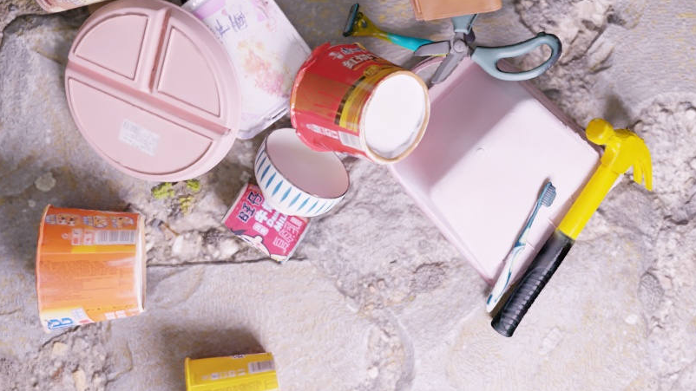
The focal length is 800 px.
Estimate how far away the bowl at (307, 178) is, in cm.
95.4
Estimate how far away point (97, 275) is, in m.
0.892
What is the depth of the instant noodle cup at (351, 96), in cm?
91.0
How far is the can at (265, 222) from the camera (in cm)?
97.7
